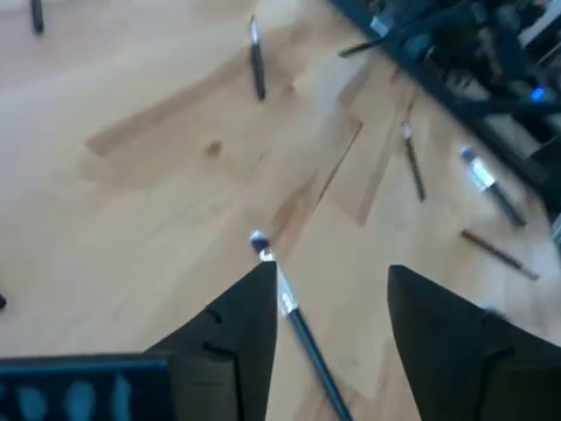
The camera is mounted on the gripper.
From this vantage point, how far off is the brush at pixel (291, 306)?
around 7.7 inches

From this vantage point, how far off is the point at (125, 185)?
around 7.3 inches

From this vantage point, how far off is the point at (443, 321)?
around 2.8 inches

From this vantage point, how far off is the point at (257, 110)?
around 11.4 inches

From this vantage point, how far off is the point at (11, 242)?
around 5.6 inches

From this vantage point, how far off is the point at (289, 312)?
around 7.6 inches

